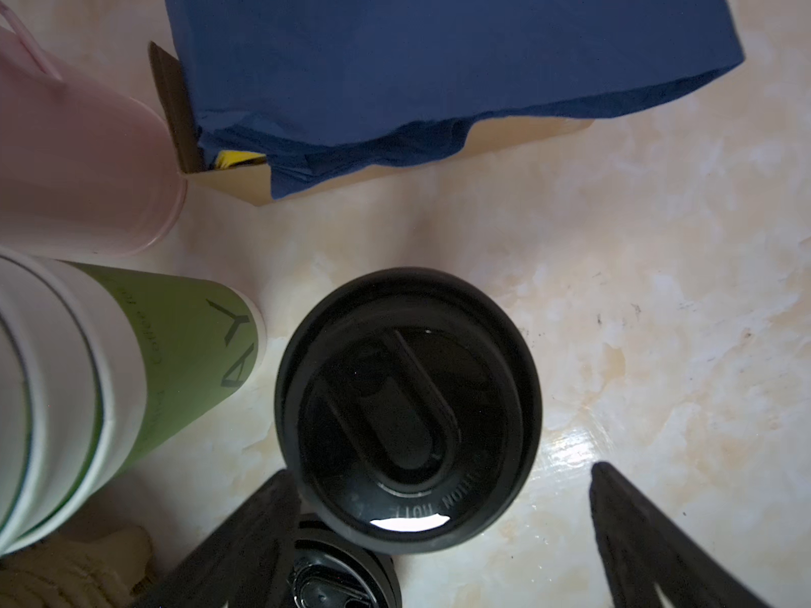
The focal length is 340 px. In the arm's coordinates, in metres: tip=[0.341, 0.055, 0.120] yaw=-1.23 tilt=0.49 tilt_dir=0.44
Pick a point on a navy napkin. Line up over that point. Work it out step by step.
Navy napkin: at (443, 69)
Going straight down, the gripper lands at: (447, 473)
Error right in the image ≈ -0.003 m
Error up in the image ≈ 0.128 m
Image right, in the arm's axes = (cos(yaw), sin(yaw)) = (cos(-1.23), sin(-1.23)) = (0.334, -0.942)
Image up, in the arm's axes = (-sin(yaw), cos(yaw)) = (0.942, 0.334)
Move = error right × image right + error up × image up = -0.003 × (0.334, -0.942) + 0.128 × (0.942, 0.334) = (0.120, 0.046) m
Target = tip + move = (0.341, 0.055) + (0.120, 0.046) = (0.461, 0.101) m
Distance to move = √(0.120² + 0.046²) = 0.129 m
Lined up to begin with (within 0.02 m)? 0.129 ≥ 0.02, so no
